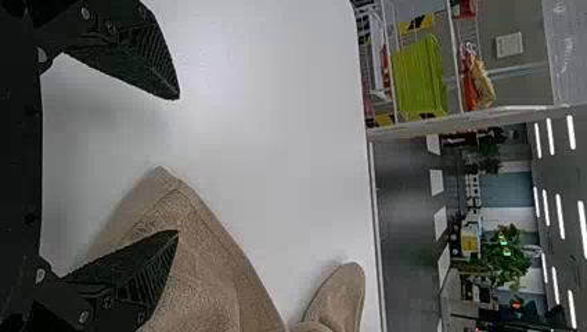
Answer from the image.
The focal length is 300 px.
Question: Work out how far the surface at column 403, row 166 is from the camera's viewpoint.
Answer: Around 434.8 centimetres.

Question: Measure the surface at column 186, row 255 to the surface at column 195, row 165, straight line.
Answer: Around 6.9 centimetres.

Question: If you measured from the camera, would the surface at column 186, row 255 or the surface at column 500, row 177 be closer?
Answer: The surface at column 186, row 255.

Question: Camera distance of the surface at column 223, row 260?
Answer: Around 24.7 centimetres.

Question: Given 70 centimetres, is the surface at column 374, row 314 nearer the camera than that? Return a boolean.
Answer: True

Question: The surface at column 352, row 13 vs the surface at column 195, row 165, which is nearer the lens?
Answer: The surface at column 195, row 165.

